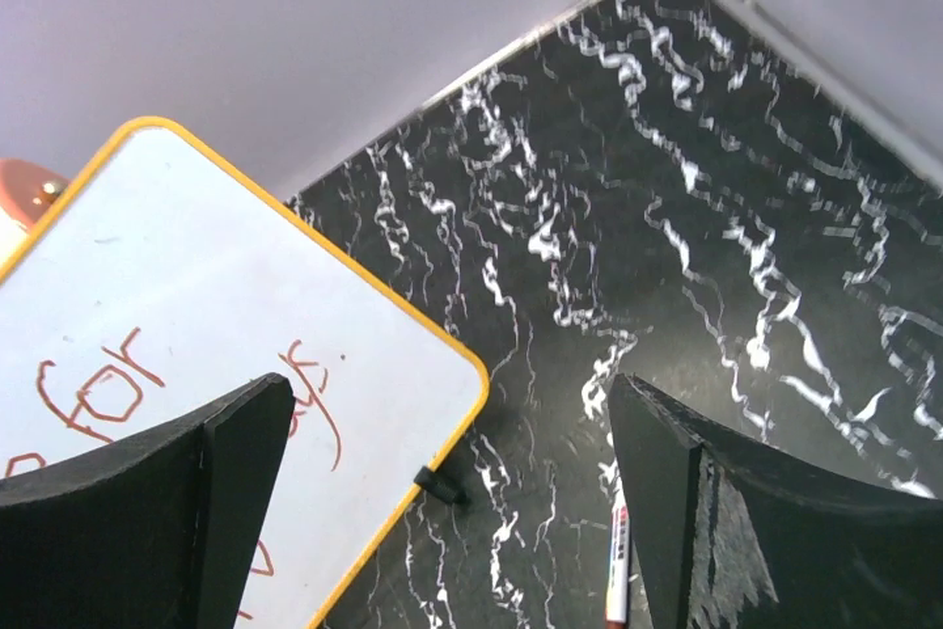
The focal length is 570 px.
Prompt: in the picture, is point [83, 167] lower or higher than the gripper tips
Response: higher

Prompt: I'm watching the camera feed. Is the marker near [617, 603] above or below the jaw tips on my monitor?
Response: below

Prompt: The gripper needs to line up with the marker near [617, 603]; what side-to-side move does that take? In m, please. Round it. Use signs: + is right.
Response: 0.09

